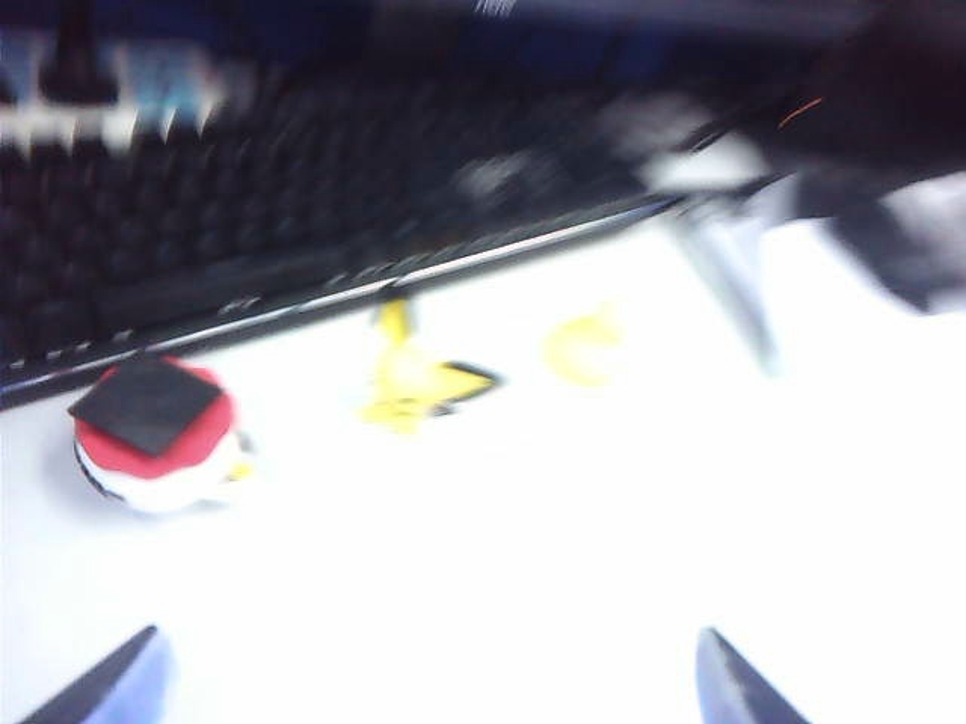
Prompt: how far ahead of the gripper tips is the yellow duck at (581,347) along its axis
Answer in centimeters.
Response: 27.9 centimeters.

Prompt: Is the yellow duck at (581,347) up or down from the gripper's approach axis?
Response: Down.

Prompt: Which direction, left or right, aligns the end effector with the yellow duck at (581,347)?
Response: Right.

